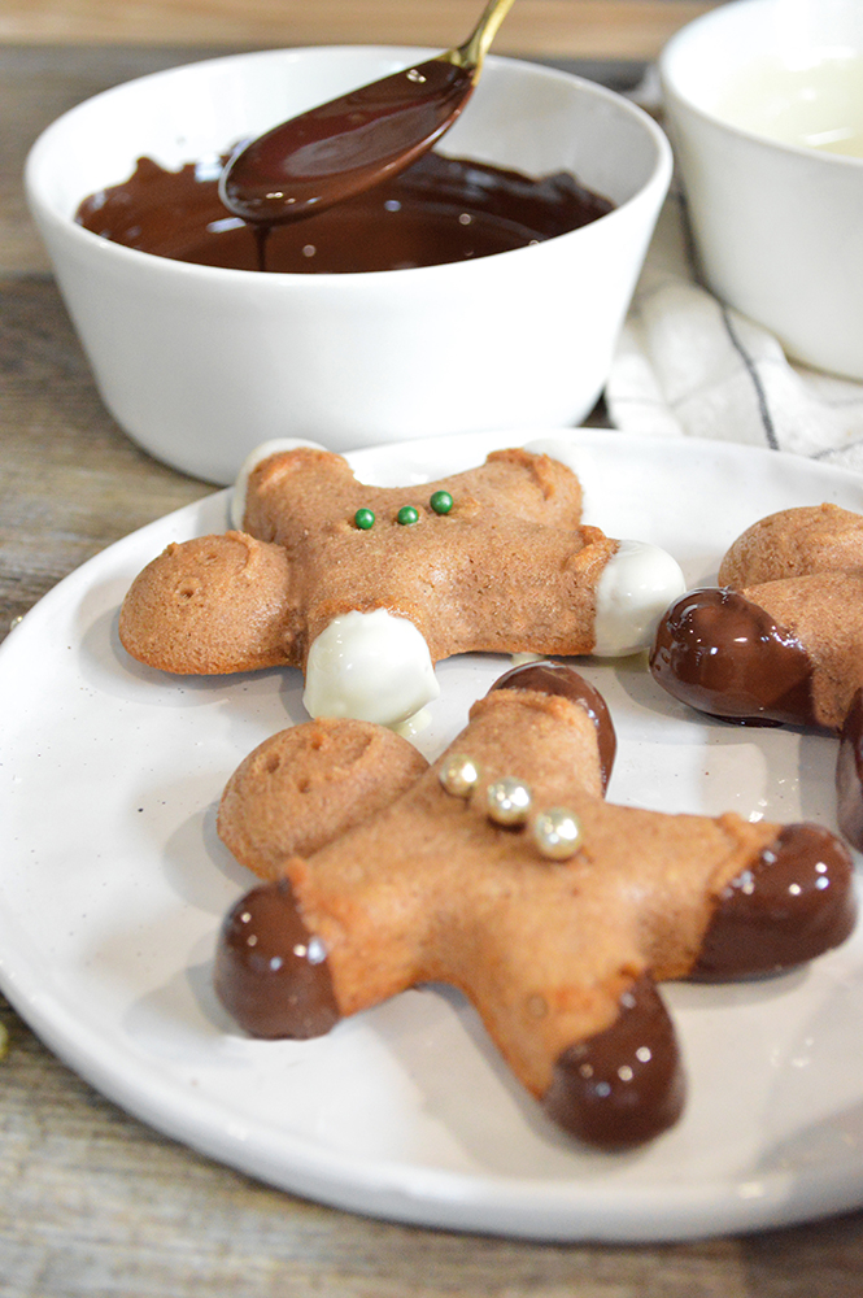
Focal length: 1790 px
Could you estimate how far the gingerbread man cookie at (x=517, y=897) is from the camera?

9.9 in.

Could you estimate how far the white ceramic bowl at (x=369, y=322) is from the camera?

13.0 in.

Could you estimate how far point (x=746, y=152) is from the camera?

14.1 in.

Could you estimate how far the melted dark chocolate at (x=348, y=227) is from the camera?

15.5 in.

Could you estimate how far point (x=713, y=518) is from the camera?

13.2 in.

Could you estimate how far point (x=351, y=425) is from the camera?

13.7 in.

